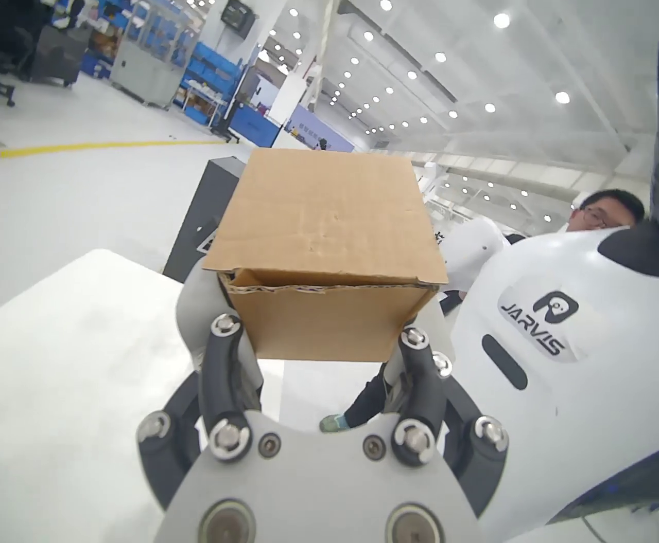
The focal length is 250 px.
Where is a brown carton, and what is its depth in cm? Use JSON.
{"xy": [323, 251], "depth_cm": 8.3}
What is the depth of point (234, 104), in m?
5.997
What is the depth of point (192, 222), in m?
1.197
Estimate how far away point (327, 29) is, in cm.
579.4
